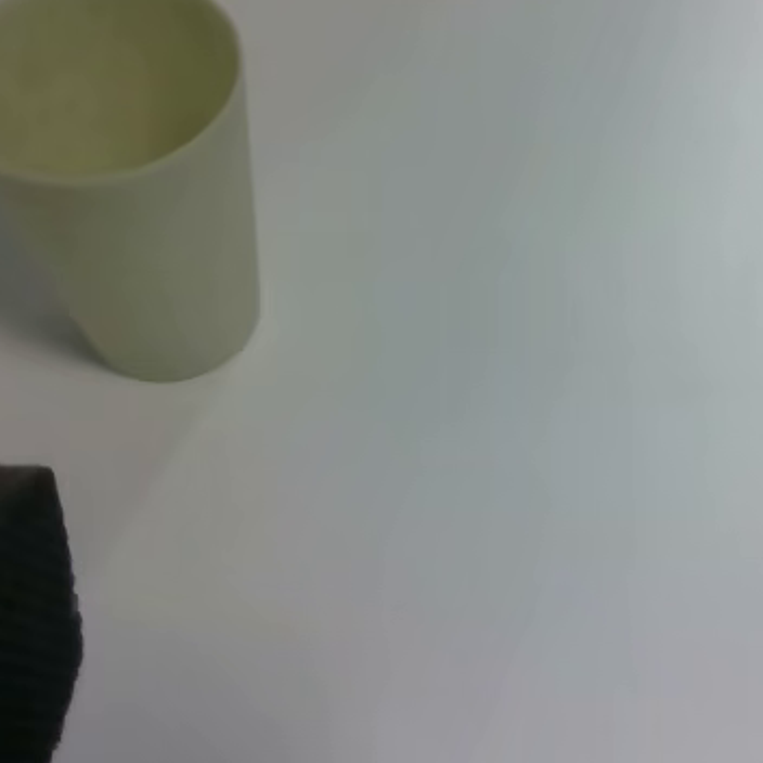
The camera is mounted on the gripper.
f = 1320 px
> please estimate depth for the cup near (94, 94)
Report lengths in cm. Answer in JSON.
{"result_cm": 35.4}
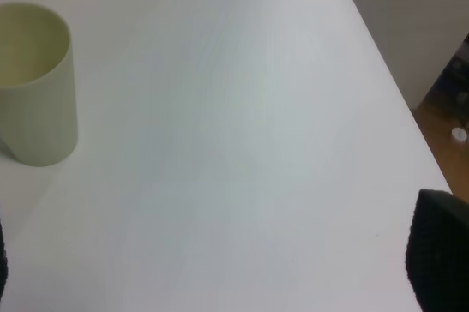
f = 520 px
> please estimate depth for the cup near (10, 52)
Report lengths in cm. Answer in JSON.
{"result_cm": 35.3}
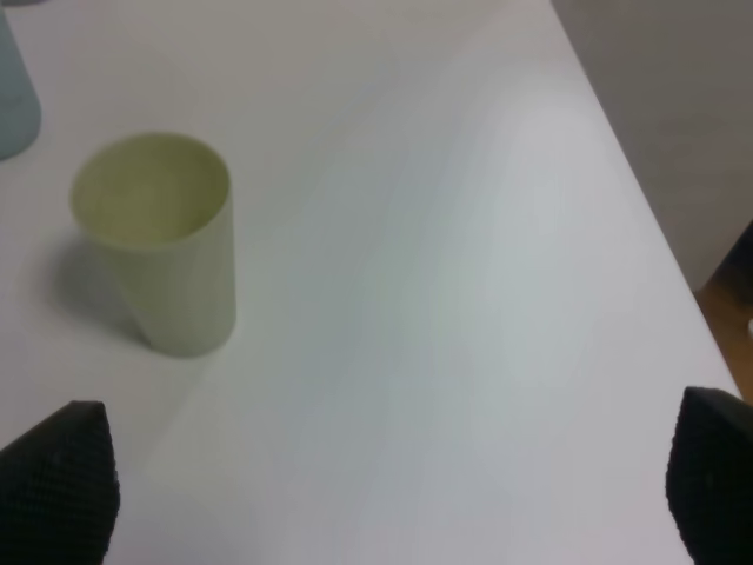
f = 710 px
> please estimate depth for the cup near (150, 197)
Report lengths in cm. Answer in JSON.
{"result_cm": 35.6}
